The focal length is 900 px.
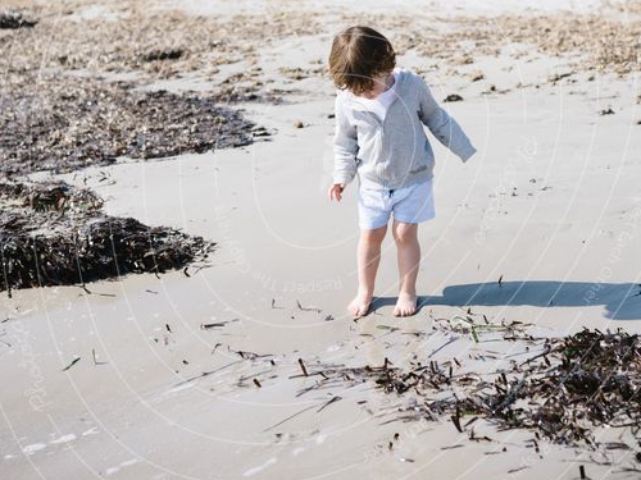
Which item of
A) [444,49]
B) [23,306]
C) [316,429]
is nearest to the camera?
[316,429]

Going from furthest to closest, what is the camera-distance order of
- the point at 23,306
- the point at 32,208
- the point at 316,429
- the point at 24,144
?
1. the point at 24,144
2. the point at 32,208
3. the point at 23,306
4. the point at 316,429

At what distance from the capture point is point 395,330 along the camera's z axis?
3737mm

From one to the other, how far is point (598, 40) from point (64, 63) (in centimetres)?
571

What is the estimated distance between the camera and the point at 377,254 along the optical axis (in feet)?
13.1

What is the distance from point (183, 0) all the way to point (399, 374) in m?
10.1

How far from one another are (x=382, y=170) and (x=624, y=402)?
1.46 m

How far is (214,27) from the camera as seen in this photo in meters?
10.7

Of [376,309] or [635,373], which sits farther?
[376,309]

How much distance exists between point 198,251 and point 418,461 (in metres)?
2.22

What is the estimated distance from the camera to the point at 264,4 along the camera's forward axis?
38.4 feet

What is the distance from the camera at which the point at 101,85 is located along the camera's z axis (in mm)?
8782

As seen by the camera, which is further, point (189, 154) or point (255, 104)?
point (255, 104)

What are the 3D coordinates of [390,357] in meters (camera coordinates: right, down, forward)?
(0.27, 0.45, 3.51)

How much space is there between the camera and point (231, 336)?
3799mm

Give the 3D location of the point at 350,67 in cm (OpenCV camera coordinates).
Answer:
(12, -71, 368)

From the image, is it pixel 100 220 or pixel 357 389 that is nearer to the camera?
pixel 357 389

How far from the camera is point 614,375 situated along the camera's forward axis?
3.03 meters

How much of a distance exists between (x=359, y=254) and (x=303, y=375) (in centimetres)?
77

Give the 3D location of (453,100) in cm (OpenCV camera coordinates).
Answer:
(107, -112, 717)

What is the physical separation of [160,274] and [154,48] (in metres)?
5.94

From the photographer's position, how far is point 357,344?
365 cm

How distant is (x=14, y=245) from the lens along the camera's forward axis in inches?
177
